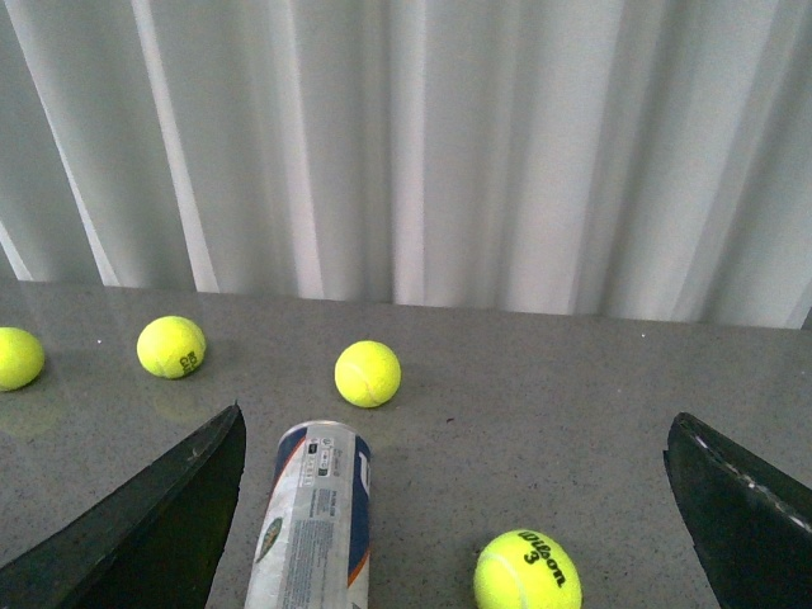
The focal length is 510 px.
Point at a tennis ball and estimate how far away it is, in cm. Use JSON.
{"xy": [528, 571], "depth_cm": 30.6}
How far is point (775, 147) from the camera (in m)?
0.592
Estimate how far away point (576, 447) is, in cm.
48.2
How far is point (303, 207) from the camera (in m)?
0.656
